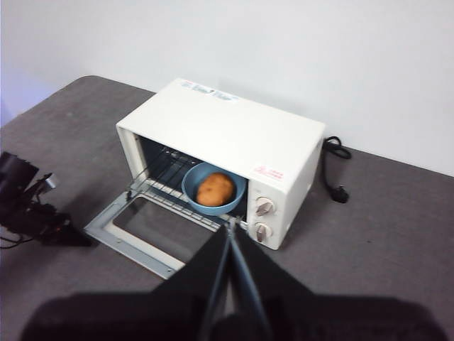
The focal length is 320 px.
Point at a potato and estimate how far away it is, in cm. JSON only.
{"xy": [215, 192], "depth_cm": 59.0}
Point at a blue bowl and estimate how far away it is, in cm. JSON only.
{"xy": [199, 172], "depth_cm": 62.7}
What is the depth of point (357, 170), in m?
0.846
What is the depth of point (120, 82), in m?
1.111
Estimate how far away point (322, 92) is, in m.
0.832
